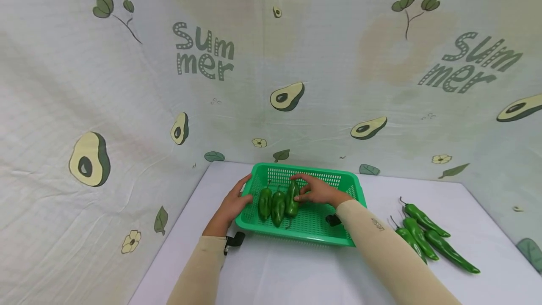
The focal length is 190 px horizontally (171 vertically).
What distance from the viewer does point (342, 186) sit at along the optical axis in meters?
0.655

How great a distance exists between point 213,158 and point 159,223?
341 mm

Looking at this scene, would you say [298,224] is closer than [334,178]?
Yes

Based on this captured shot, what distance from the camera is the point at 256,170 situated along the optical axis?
2.146 feet

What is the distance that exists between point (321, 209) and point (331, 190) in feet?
0.472

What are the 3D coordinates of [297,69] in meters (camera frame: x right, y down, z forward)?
(0.067, -0.229, 0.481)

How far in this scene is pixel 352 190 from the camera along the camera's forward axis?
23.97 inches

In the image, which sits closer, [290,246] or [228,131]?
[290,246]

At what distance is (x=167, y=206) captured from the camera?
56.3 centimetres

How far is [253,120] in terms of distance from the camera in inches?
24.98

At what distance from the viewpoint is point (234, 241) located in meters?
0.498

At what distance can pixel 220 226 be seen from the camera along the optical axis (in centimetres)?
47.8

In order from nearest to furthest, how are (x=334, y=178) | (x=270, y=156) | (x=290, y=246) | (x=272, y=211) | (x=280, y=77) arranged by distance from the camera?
1. (x=280, y=77)
2. (x=290, y=246)
3. (x=272, y=211)
4. (x=334, y=178)
5. (x=270, y=156)

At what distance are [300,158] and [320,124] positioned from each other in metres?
0.193

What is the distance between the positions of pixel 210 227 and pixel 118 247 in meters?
0.183

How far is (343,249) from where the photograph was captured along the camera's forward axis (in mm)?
548

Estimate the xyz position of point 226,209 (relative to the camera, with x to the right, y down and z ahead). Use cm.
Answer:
(-11.2, 16.3, 49.8)

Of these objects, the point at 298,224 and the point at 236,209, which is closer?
the point at 236,209

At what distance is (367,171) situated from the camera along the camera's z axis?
2.515 feet

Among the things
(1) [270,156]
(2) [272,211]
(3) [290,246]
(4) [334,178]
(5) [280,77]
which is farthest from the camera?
(1) [270,156]

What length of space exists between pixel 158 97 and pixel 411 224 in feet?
2.652

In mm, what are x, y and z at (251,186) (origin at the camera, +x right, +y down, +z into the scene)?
(-58, 119, 613)

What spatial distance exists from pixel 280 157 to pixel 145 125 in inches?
18.37
